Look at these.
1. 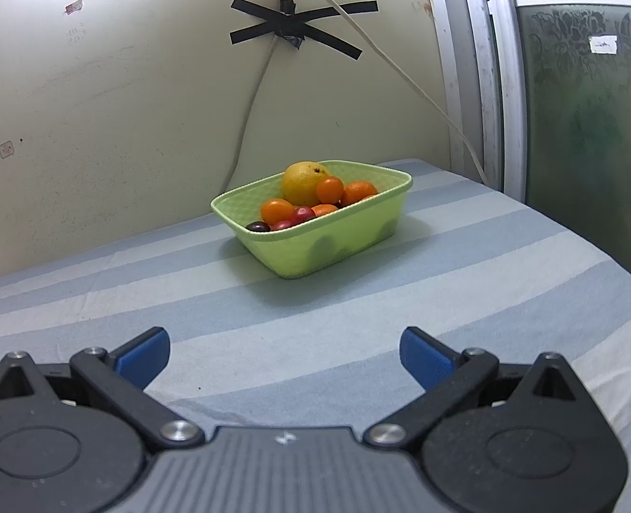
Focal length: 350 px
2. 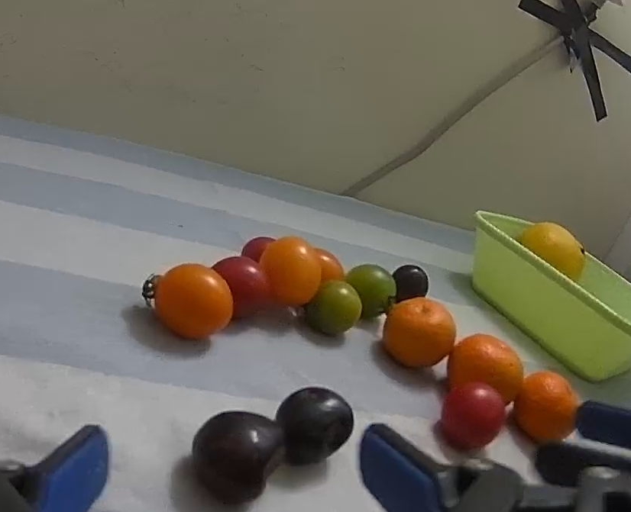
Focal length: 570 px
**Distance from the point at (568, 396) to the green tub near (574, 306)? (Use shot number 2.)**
Approx. 4.4 inches.

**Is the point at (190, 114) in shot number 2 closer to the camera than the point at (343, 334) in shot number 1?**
No.

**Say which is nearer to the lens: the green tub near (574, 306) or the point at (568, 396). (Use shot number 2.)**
The point at (568, 396).

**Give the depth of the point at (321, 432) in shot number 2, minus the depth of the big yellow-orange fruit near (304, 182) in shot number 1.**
-7.8 inches.

